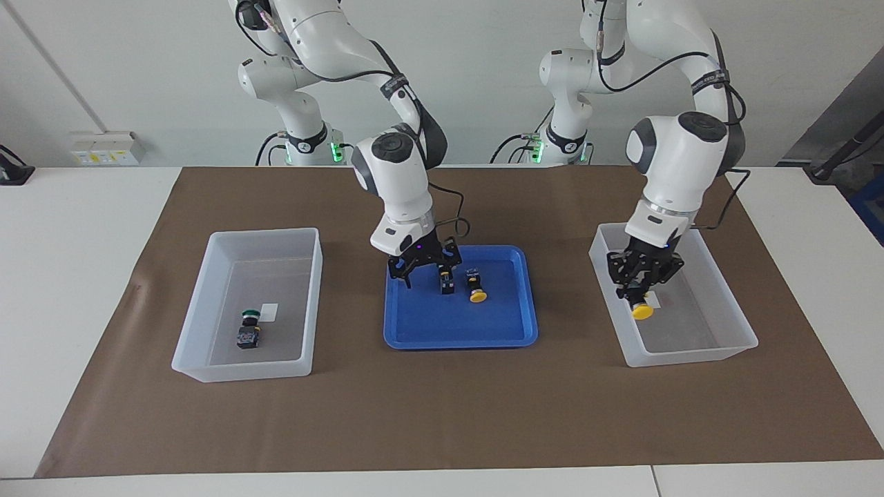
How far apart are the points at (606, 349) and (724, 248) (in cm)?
47.2
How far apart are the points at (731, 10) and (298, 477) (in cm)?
198.3
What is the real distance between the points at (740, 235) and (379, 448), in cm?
105.0
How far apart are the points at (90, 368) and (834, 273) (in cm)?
173.2
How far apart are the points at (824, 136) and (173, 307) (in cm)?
305.0
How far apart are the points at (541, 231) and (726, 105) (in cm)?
50.1
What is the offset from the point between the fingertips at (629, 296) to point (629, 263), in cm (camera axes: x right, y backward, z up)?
-3.0, 6.9, 6.8
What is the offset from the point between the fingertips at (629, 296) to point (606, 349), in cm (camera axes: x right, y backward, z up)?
-1.2, -8.9, -12.6
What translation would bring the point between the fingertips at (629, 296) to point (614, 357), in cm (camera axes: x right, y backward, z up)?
0.2, -7.8, -14.1
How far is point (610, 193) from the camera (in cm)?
119.4
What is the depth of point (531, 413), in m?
0.843
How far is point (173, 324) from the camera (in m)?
0.927
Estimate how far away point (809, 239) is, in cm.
113.1
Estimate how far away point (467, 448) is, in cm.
80.4
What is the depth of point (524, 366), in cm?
89.9
